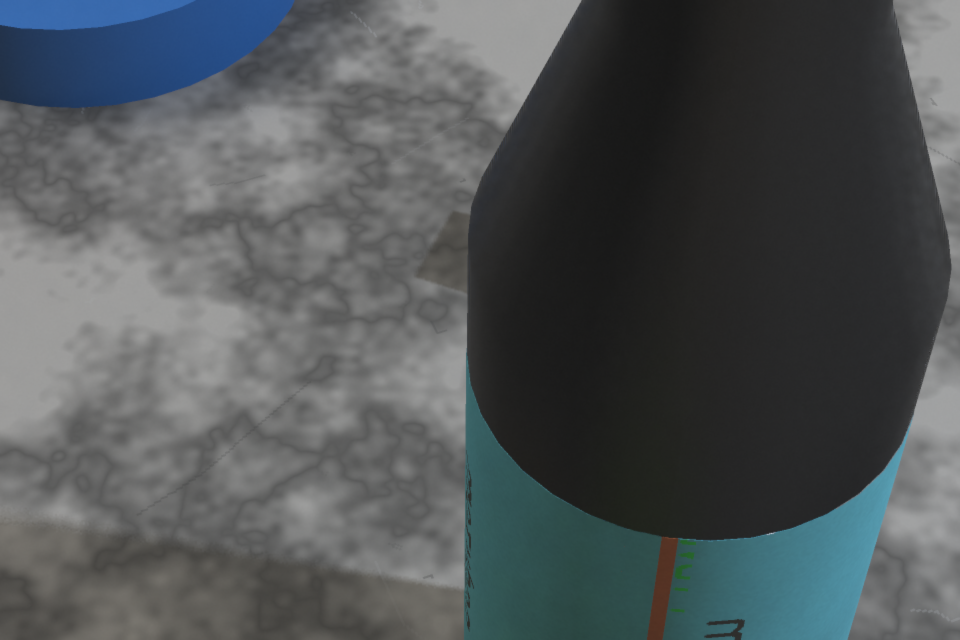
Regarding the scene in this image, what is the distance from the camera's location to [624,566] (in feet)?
0.810

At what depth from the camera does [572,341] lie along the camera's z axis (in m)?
0.223

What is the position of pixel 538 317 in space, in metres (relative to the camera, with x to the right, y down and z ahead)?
(0.007, 0.000, 0.226)

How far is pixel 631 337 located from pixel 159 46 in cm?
25.4

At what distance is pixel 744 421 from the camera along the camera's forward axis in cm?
22.2

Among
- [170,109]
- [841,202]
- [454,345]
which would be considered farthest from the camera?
[170,109]

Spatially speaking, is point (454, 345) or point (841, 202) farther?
point (454, 345)

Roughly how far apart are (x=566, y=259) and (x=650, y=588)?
5.2 cm

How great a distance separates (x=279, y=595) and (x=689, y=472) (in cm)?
15.7

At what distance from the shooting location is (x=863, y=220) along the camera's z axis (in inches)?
8.42

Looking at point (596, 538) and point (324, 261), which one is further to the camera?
point (324, 261)

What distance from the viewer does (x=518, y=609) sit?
0.271 m

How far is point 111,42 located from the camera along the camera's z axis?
44.1cm

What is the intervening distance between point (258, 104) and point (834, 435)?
0.254m

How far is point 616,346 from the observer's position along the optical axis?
0.220 metres

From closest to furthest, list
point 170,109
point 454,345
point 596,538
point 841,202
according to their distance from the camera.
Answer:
point 841,202, point 596,538, point 454,345, point 170,109

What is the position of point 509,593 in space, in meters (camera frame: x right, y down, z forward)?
(0.004, 0.038, 0.271)

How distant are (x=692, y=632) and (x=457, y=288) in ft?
0.570

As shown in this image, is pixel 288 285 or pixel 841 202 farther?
pixel 288 285

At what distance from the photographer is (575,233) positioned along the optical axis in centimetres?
21.8

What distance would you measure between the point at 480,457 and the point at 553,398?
31 millimetres

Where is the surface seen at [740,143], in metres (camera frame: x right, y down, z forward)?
(0.027, -0.019, 0.205)

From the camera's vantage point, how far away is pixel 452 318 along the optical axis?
41.4cm
